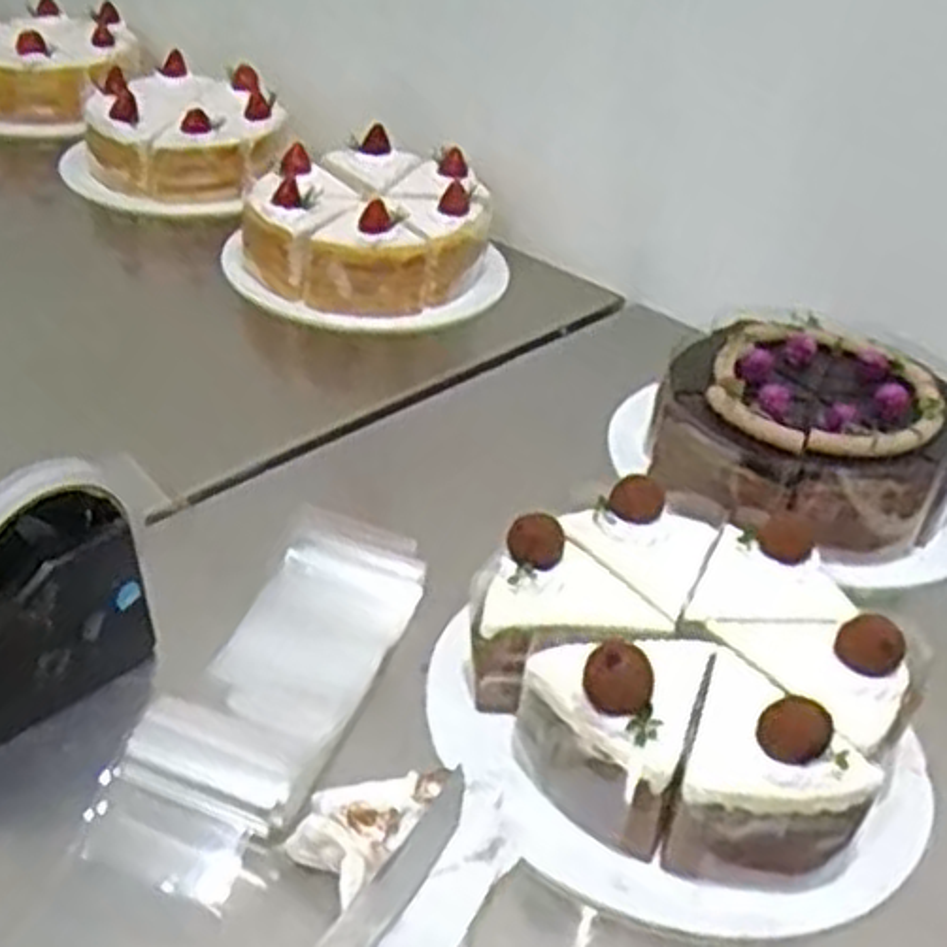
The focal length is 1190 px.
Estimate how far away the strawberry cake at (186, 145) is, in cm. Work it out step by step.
Endpoints: (60, 157), (277, 156)
Real size ≈ 18.7 cm
Size in pixels = √((277 - 60)² + (157 - 156)²) = 217 px
Distance from the camera = focal length × real size / size in pixels = 1190 × 18.7 / 217 = 102.5 cm
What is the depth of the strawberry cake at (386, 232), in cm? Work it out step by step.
Endpoints: (220, 261), (507, 261)
Real size ≈ 21.1 cm
Size in pixels = 507 - 220 = 287 px
Distance from the camera = focal length × real size / size in pixels = 1190 × 21.1 / 287 = 87.5 cm
